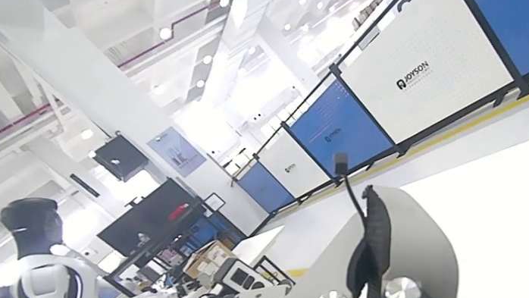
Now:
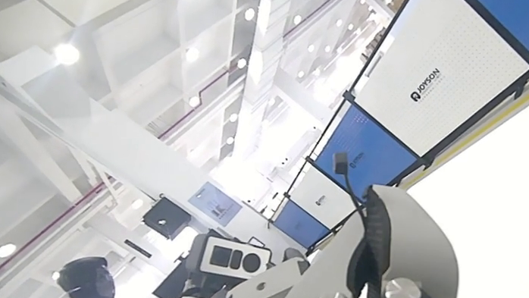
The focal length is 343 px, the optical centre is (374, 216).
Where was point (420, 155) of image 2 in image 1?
[396, 142]
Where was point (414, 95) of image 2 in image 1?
[400, 83]
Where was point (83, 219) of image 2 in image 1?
[21, 141]
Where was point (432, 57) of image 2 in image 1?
[424, 48]
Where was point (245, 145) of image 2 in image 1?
[216, 92]
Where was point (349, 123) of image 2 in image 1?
[332, 95]
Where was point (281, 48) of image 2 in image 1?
out of view
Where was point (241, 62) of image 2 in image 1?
[223, 0]
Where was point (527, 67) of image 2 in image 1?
[510, 79]
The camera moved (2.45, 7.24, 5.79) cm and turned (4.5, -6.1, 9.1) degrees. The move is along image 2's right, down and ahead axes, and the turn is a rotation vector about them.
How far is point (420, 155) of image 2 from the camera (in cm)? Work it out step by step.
In image 1: (396, 142)
Lens distortion: small
Without the rotation = (396, 142) rotated by (-4.5, 6.1, -9.1) degrees = (422, 164)
Disparity in y = 164 − 155 = 9 px, too small to triangulate
Estimated depth ≈ 330.1 cm
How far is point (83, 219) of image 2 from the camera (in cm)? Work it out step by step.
In image 1: (21, 141)
Lens distortion: too large to triangulate
Estimated depth ≈ 724.6 cm
